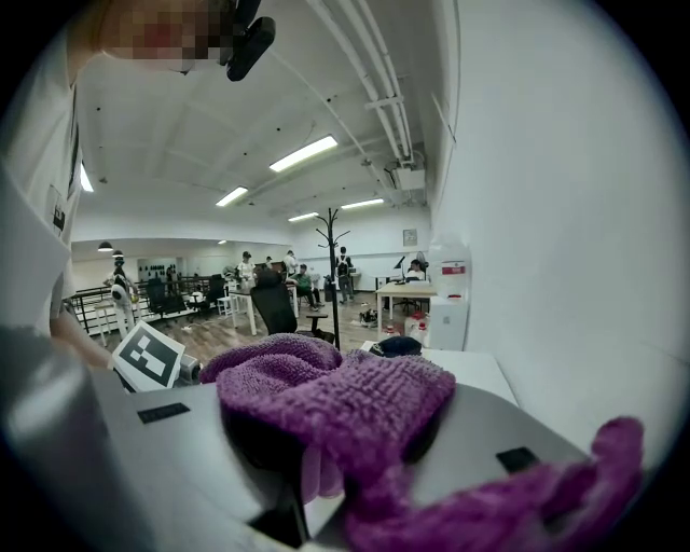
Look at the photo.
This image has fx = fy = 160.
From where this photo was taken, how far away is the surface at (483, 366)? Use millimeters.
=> 475 millimeters.
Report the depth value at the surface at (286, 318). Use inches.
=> 62.0 inches.
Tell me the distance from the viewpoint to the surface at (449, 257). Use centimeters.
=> 112.6 centimeters.
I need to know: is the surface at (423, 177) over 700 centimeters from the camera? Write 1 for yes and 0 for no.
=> 0
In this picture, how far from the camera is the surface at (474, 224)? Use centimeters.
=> 89.2 centimeters.
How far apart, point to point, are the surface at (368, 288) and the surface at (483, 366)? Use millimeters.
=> 5437 millimeters.
